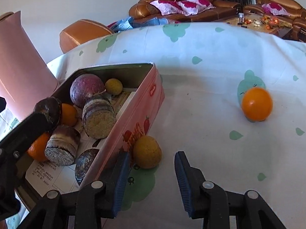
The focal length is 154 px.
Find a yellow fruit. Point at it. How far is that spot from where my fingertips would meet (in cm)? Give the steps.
Where the fingertips would meet: pixel (152, 158), depth ≈ 12.9 cm
Yellow fruit: pixel (146, 151), depth ≈ 12.6 cm
Forward = object depth - fingertip depth = 12.6 - 12.9 = -0.3 cm
Right of the fingertips ≈ -0.4 cm
Down from the fingertips ≈ -0.7 cm
Total distance = √(forward² + right² + down²) = √((-0.3)² + (-0.4)² + (-0.7)²) = 0.9 cm
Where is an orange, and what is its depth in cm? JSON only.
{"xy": [257, 104], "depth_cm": 12.6}
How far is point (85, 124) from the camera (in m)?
0.151
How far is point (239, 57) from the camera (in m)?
0.166
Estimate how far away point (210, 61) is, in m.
0.185
